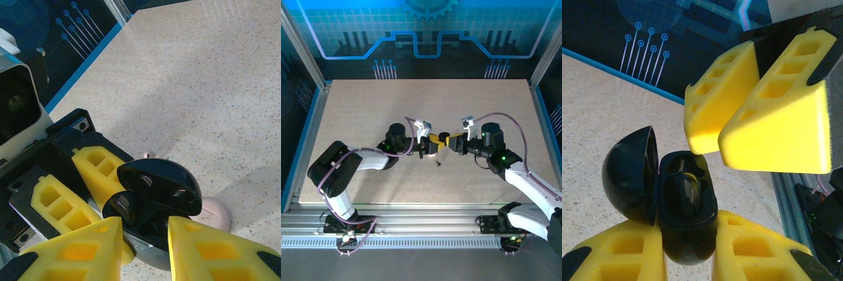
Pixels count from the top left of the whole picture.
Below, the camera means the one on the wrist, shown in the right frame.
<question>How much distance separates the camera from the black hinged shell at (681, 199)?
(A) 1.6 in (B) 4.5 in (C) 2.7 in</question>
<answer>C</answer>
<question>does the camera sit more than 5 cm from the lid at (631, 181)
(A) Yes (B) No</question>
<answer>A</answer>
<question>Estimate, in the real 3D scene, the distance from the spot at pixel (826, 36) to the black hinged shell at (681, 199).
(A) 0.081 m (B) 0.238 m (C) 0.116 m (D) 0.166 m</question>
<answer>A</answer>
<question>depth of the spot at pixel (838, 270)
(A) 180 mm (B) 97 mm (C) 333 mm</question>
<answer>C</answer>
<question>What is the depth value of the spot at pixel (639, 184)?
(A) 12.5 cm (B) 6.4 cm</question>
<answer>B</answer>
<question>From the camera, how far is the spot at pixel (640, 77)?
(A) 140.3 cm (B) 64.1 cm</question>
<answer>B</answer>
